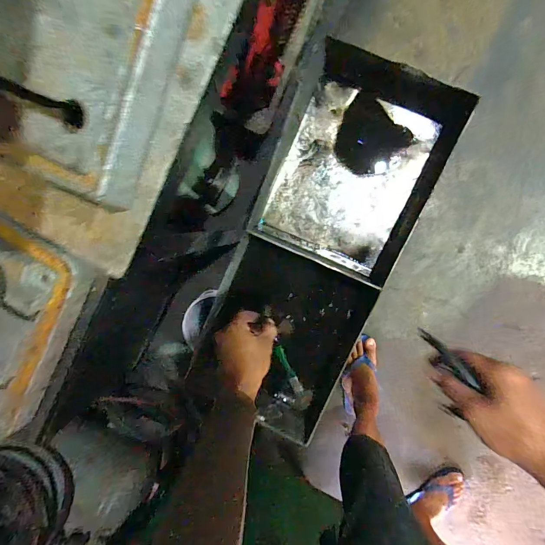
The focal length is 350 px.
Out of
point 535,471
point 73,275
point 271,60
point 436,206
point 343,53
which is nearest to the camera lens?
point 535,471

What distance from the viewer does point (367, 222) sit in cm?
70.5

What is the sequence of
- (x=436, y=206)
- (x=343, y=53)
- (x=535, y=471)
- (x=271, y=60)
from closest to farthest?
(x=535, y=471)
(x=343, y=53)
(x=271, y=60)
(x=436, y=206)

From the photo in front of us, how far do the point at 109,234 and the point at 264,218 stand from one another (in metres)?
0.39

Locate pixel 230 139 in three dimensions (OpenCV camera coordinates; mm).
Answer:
(-101, -319, 828)

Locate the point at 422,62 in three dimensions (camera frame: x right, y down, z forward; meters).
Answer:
(0.435, -0.609, 1.005)

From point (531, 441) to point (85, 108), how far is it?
49.3cm

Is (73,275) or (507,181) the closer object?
(73,275)

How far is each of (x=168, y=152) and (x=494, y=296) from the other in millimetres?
993

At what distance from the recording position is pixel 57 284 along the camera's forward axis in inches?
22.67

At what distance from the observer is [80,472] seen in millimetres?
860

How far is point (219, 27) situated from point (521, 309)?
1.06m

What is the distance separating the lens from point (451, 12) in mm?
963

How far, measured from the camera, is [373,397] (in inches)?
38.49

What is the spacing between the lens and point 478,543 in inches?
44.19

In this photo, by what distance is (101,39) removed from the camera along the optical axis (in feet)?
0.97

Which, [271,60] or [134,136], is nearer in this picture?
[134,136]

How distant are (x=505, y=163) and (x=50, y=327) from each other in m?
1.16

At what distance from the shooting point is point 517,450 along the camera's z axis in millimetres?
317

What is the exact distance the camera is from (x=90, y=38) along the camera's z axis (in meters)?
0.30

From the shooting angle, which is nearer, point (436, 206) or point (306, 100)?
point (306, 100)

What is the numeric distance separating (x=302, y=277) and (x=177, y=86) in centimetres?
47.7

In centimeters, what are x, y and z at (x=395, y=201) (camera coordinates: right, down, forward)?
(24.4, -14.2, 68.8)
